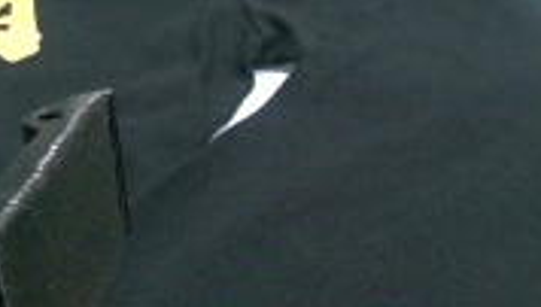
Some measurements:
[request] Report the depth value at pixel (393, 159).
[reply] 19.3 cm
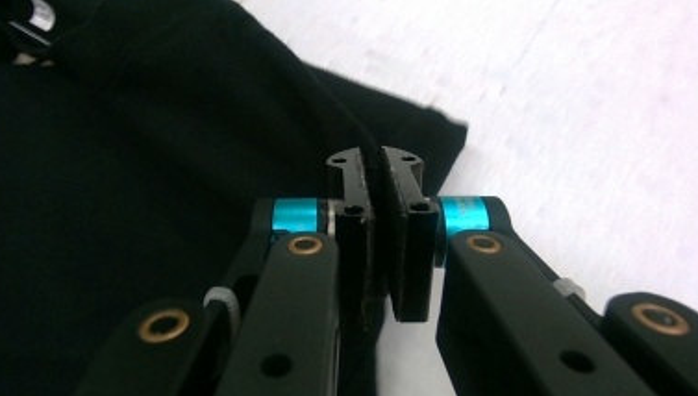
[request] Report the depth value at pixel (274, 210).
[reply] 9.2 cm
